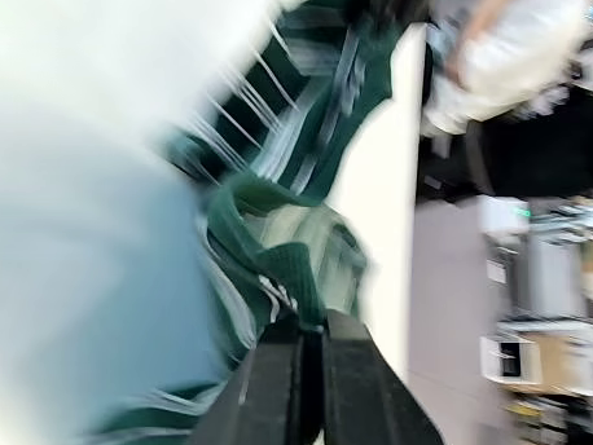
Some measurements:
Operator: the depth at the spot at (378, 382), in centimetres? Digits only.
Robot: 6.4
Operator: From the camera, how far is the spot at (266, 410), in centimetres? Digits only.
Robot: 6.0
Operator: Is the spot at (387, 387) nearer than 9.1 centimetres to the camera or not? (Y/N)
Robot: Y
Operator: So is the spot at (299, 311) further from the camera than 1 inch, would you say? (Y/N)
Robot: Y
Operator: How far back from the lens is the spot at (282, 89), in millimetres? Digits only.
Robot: 194
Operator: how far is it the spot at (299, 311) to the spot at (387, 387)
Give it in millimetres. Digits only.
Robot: 30
